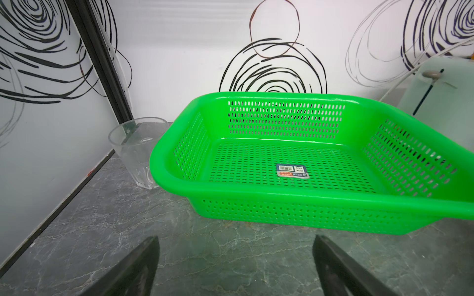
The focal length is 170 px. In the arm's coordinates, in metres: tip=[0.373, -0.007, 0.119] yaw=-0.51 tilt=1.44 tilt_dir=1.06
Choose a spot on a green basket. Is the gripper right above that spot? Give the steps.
Green basket: pixel (282, 197)
Spot straight below the gripper: below the image
Offset right in the image ≈ 0.042 m
Offset up in the image ≈ 0.051 m
Image right, in the arm's axes = (cos(yaw), sin(yaw)) = (cos(-0.51), sin(-0.51)) = (0.873, -0.488)
Image up, in the arm's axes = (-sin(yaw), cos(yaw)) = (0.488, 0.873)
Move = offset right · image right + offset up · image up = 0.042 · (0.873, -0.488) + 0.051 · (0.488, 0.873) = (0.062, 0.024) m
Target = tip + move = (0.373, -0.007) + (0.062, 0.024) = (0.435, 0.017) m
Length of the move = √(0.062² + 0.024²) = 0.066 m
Lined up (within 0.02 m)? 0.066 ≥ 0.02, so no
